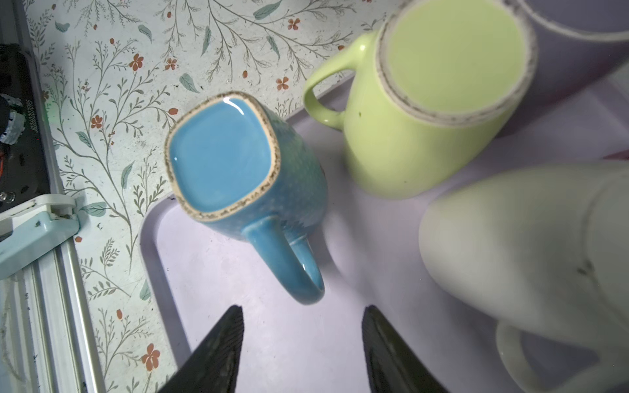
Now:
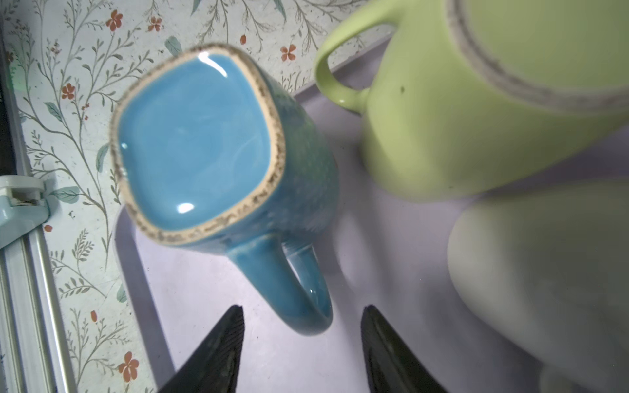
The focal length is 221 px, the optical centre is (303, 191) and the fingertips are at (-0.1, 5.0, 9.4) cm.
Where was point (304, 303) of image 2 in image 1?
[301, 275]
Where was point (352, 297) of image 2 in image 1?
[343, 283]
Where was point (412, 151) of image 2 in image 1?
[373, 157]
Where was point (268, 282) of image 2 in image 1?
[272, 254]
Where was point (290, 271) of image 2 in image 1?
[289, 247]
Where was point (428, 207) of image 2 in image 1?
[399, 203]
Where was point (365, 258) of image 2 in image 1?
[352, 249]
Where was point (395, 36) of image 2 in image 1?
[355, 78]
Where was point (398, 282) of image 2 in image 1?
[381, 268]
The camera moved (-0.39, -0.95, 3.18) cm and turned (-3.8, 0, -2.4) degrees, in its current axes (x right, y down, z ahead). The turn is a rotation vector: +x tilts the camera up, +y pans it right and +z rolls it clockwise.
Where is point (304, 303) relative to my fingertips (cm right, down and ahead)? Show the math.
Same point in image 1: (301, 275)
Lens distortion: small
Without the rotation = (301, 275) rotated by (3.8, 0, 2.4) degrees = (298, 258)
Shift in y = 258 - 303 = -45 px
Pixels from centre = 258 - 191 = 67 px
Depth = (focal length * move down - pixels from centre * move ahead) / shift = (221 * (-0.95) - 67 * 3.18) / (-45) = (-209.95 - 213.06) / (-45) = -423.01 / (-45) = 9.4 cm
Right of the camera ~ 0.1 cm
Down from the camera ~ 4.5 cm
From the fingertips = (right, down, depth) - fingertips = (0.1, 4.5, 9.4) - (-0.1, 5.0, 9.4) = (0.2, -0.5, 0.0) cm
Between the fingers? yes
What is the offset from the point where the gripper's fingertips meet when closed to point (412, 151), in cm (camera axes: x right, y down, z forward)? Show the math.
Same point in image 1: (373, 157)
Lens distortion: small
Without the rotation = (373, 157) rotated by (3.8, 0, 2.4) degrees = (376, 145)
Shift in x = 376 - 412 = -36 px
Pixels from centre = 376 - 303 = 73 px
Depth = (focal length * move right - pixels from centre * move ahead) / shift = (221 * (-0.39) - 73 * 3.18) / (-36) = (-86.19 - 232.14) / (-36) = -318.33 / (-36) = 8.8 cm
Right of the camera = (x - centre x) * depth / focal length = (412 - 303) * 8.8 / 221 = 4.3 cm
Down from the camera = (y - centre y) * depth / focal length = (151 - 191) * 8.8 / 221 = -1.6 cm
From the fingertips = (right, down, depth) - fingertips = (4.3, -1.6, 8.8) - (-0.1, 5.0, 9.4) = (4.4, -6.6, -0.6) cm
Between the fingers? no
